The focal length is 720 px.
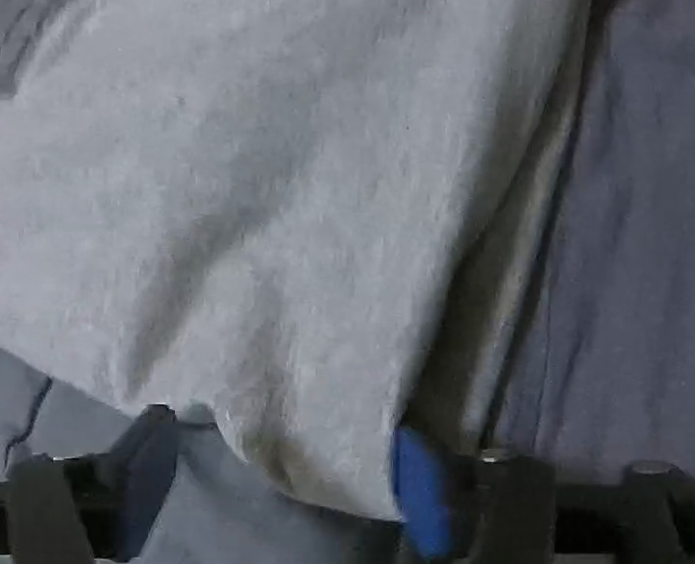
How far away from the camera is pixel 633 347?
0.635 feet

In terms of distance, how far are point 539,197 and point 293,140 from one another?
81 millimetres

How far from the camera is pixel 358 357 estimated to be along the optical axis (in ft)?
0.609

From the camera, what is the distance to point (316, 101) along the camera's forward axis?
23.5cm

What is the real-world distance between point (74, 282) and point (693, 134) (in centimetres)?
21.4

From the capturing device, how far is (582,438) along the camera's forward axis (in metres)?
0.186

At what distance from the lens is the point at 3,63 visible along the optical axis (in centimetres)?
50.0

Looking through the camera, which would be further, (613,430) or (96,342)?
(96,342)

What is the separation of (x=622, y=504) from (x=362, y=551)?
102mm

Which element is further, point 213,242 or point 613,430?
point 213,242

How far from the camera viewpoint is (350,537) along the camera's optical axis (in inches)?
7.08

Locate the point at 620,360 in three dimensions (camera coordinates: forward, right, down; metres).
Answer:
(0.193, 0.078, 0.023)

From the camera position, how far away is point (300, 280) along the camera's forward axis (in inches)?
8.22

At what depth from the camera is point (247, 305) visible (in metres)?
0.207

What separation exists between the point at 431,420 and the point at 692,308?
0.273ft

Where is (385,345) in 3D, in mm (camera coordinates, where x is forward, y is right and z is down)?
(183, 10, 16)

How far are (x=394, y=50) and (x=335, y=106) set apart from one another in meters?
0.029

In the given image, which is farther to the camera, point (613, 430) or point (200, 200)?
point (200, 200)

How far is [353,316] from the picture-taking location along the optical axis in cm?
19.5

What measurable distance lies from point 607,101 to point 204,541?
19.2 centimetres

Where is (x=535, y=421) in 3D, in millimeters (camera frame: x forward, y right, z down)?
(192, 52, 39)
